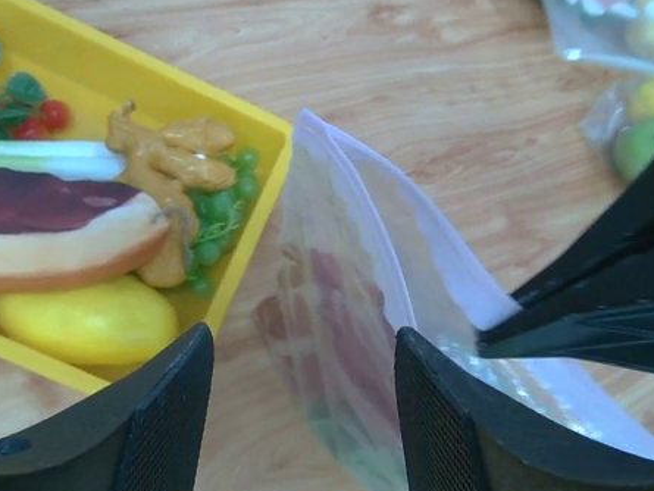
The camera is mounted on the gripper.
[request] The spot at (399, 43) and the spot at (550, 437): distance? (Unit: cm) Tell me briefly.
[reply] Looks like 58.6cm.
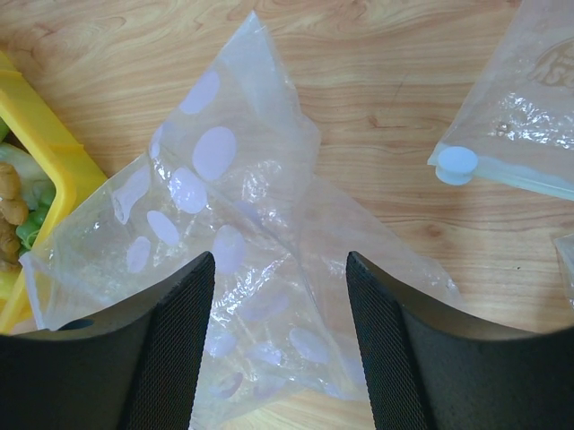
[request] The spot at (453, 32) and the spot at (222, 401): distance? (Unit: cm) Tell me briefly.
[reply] Looks like 34.0cm.
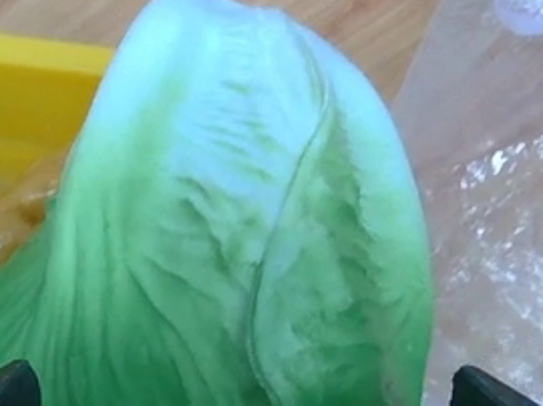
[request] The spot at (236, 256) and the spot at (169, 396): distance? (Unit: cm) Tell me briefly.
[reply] Looks like 3.1cm.
